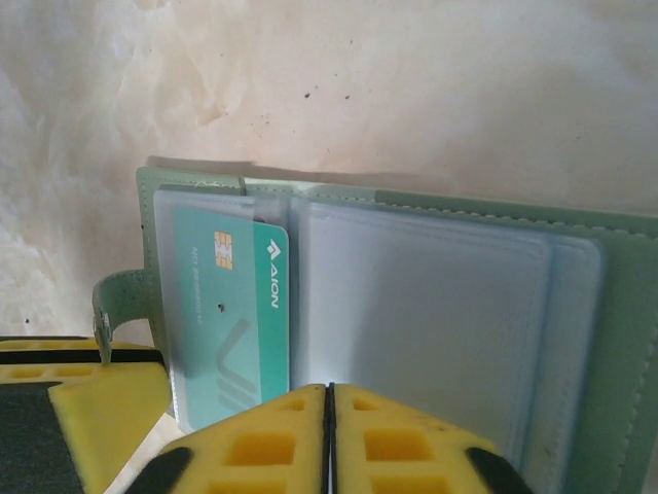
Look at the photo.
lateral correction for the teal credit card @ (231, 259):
left 3.0 cm
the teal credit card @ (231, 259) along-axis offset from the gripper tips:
4.1 cm
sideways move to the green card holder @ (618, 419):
right 5.3 cm
